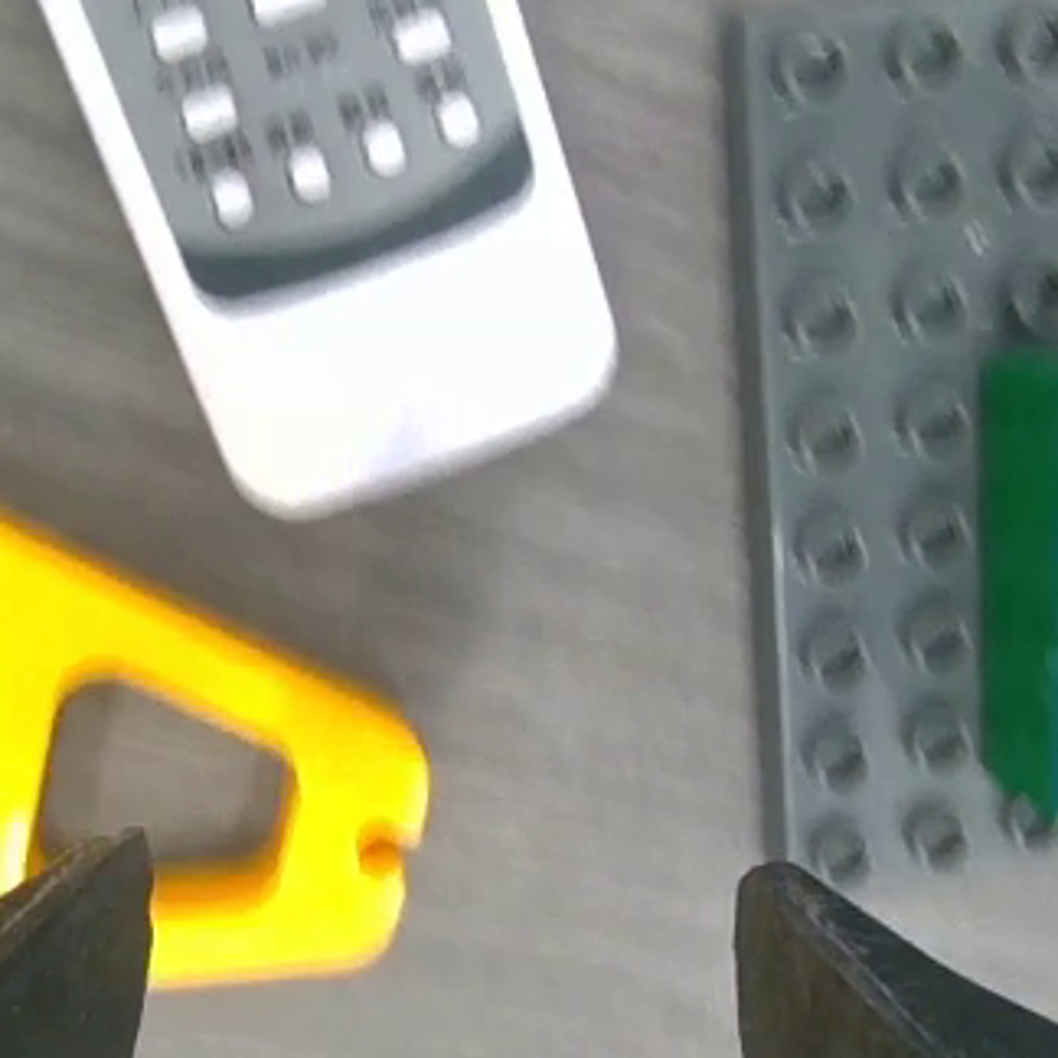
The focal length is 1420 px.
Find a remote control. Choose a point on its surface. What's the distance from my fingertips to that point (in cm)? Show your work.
Where the fingertips would meet: pixel (436, 883), depth ~ 14.9 cm
Remote control: pixel (308, 89), depth ~ 16.7 cm
Forward = object depth - fingertip depth = 16.7 - 14.9 = 1.8 cm
Right of the fingertips ~ -1.6 cm
Down from the fingertips ~ -9.2 cm
Straight-line distance = sqrt(forward**2 + right**2 + down**2) = sqrt(1.8**2 + (-1.6)**2 + (-9.2)**2) = 9.5 cm
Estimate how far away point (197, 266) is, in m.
0.17
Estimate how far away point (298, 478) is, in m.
0.18
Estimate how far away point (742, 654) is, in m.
0.22
